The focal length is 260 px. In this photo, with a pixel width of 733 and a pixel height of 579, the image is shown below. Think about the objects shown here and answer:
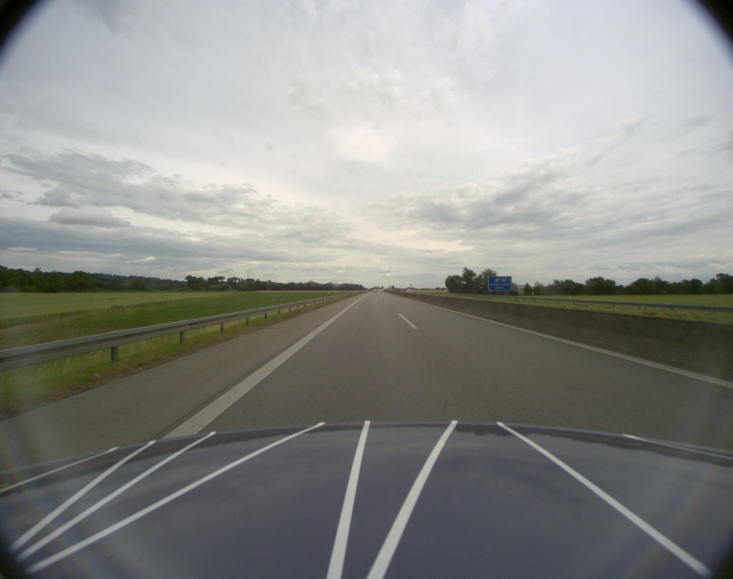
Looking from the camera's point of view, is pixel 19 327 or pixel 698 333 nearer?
pixel 698 333

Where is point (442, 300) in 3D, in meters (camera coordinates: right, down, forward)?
(6.13, 0.64, 21.01)

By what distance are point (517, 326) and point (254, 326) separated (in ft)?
36.8

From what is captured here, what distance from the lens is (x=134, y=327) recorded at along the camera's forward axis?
23.0 meters

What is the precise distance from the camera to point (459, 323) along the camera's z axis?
11.6 m

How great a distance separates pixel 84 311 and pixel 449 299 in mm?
41897

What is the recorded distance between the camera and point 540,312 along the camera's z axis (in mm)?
8845

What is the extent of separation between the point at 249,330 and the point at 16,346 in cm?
1801

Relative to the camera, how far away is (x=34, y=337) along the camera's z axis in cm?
1759

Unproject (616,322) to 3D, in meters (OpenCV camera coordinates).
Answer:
(5.90, 0.72, 6.11)

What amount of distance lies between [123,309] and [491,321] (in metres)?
45.9

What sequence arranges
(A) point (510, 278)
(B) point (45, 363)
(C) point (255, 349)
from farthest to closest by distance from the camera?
(A) point (510, 278) → (C) point (255, 349) → (B) point (45, 363)

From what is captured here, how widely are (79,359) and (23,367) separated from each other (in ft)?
2.25

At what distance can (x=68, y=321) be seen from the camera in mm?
25700

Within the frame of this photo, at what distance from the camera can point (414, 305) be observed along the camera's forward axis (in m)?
23.4

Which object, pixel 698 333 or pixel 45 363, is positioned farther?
pixel 698 333

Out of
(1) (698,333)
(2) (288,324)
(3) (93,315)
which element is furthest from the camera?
(3) (93,315)

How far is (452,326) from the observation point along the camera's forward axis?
10700 mm

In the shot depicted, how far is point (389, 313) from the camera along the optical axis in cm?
1692

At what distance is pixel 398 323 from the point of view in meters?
12.1

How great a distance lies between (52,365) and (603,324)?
11316 millimetres

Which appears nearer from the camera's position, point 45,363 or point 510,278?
point 45,363

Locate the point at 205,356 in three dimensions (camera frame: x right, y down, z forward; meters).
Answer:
(-4.31, 1.69, 6.84)
